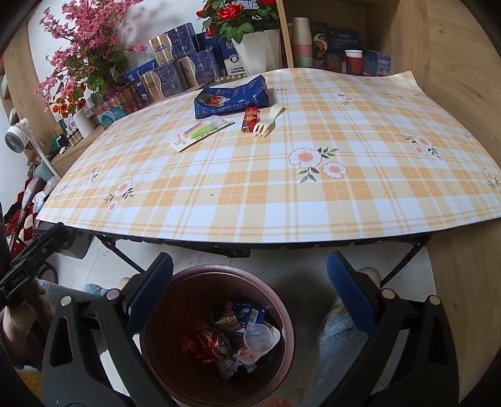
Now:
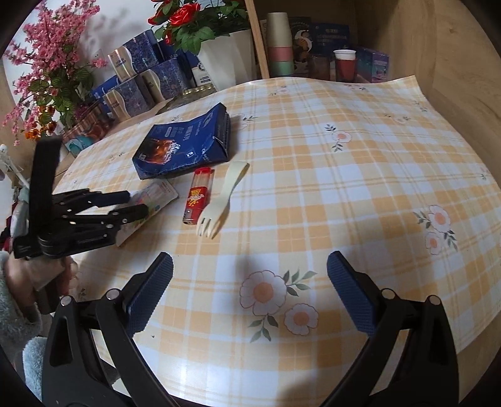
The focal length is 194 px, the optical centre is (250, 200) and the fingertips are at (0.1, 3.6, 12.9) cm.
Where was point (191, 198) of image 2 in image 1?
[246, 118]
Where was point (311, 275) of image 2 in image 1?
[336, 150]
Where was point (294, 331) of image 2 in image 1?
[331, 176]
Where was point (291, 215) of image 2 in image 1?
[318, 127]
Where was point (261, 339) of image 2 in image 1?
[308, 180]
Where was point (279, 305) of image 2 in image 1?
[317, 162]
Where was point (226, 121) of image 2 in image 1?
[266, 86]
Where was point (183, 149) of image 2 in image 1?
[234, 100]
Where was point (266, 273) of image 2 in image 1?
[306, 148]
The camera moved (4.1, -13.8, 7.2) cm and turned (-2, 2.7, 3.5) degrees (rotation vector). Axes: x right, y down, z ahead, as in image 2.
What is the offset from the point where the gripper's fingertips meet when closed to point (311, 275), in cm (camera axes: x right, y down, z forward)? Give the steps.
Same point in image 1: (336, 150)
Lens distortion: too large to triangulate
Depth by eye ~ 14.8 cm
Right of the camera ~ 5.1 cm
Down from the camera ~ 6.3 cm
From the fingertips = (right, down, depth) - fingertips = (5.1, 6.3, 14.8) - (0.1, 3.6, 12.9) = (5.0, 2.7, 1.9) cm
Between the fingers? no
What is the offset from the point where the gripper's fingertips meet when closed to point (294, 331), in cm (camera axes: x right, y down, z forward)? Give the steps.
Same point in image 1: (331, 176)
Lens distortion: too large to triangulate
Depth by eye ~ 12.1 cm
Right of the camera ~ 3.4 cm
Down from the camera ~ 10.1 cm
From the fingertips = (right, down, depth) - fingertips = (3.4, 10.1, 12.1) - (0.1, 3.6, 12.9) = (3.3, 6.5, -0.8) cm
Between the fingers? no
